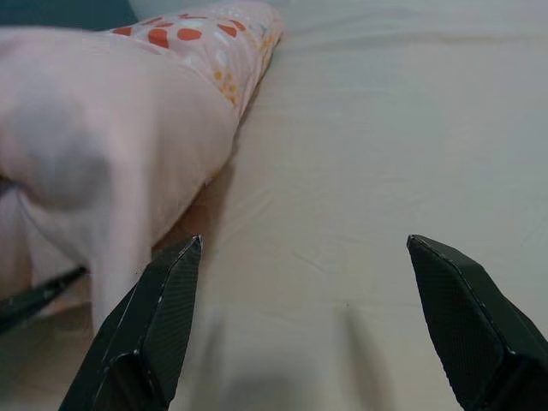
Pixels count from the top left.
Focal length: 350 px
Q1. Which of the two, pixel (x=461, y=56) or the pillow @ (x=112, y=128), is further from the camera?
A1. Pixel (x=461, y=56).

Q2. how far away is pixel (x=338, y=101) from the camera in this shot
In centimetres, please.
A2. 38.5 centimetres.

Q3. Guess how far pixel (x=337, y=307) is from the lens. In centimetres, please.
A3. 20.7 centimetres.

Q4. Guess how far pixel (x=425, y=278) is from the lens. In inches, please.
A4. 3.9 inches.

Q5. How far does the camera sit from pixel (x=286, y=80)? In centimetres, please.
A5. 46.2 centimetres.

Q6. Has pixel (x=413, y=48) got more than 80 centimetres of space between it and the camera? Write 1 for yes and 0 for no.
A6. 0

